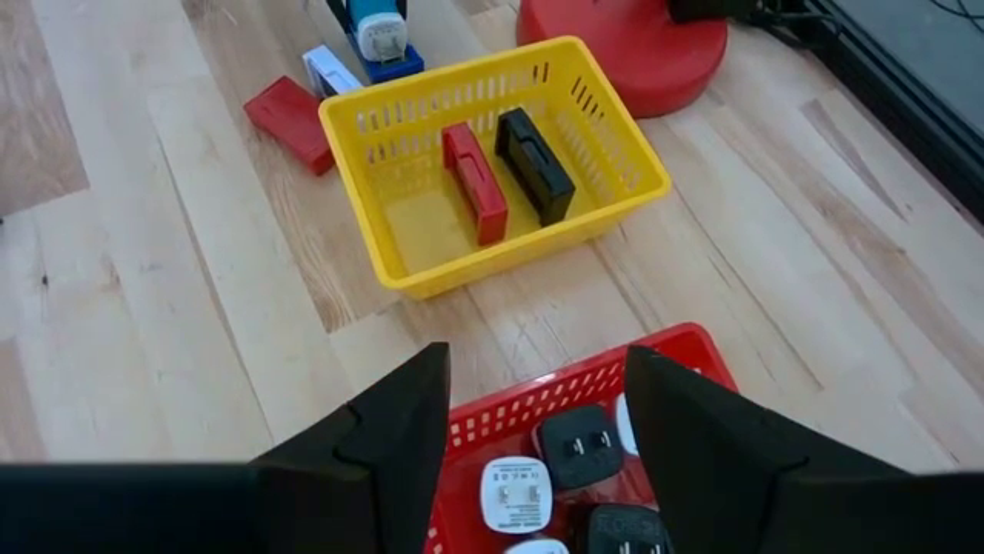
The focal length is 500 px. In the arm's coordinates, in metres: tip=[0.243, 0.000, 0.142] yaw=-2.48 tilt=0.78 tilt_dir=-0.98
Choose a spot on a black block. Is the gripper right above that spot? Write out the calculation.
Black block: at (534, 160)
Going straight down, the gripper lands at: (496, 442)
Error right in the image ≈ 0.021 m
Error up in the image ≈ 0.147 m
Image right, in the arm's axes = (cos(yaw), sin(yaw)) = (cos(-2.48), sin(-2.48)) = (-0.789, -0.614)
Image up, in the arm's axes = (-sin(yaw), cos(yaw)) = (0.614, -0.789)
Move = error right * image right + error up * image up = 0.021 * (-0.789, -0.614) + 0.147 * (0.614, -0.789) = (0.074, -0.129) m
Target = tip + move = (0.243, 0.000) + (0.074, -0.129) = (0.317, -0.129) m
Distance to move = sqrt(0.074^2 + (-0.129)^2) = 0.149 m
Lined up (within 0.02 m)? 0.149 >= 0.02, so no
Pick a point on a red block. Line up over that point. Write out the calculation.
Red block: at (474, 182)
Going straight down, the gripper lands at: (496, 442)
Error right in the image ≈ -0.013 m
Error up in the image ≈ 0.132 m
Image right, in the arm's axes = (cos(yaw), sin(yaw)) = (cos(-2.48), sin(-2.48)) = (-0.789, -0.614)
Image up, in the arm's axes = (-sin(yaw), cos(yaw)) = (0.614, -0.789)
Move = error right * image right + error up * image up = -0.013 * (-0.789, -0.614) + 0.132 * (0.614, -0.789) = (0.091, -0.096) m
Target = tip + move = (0.243, 0.000) + (0.091, -0.096) = (0.334, -0.096) m
Distance to move = sqrt(0.091^2 + (-0.096)^2) = 0.132 m
Lined up already (within 0.02 m)? 0.132 >= 0.02, so no
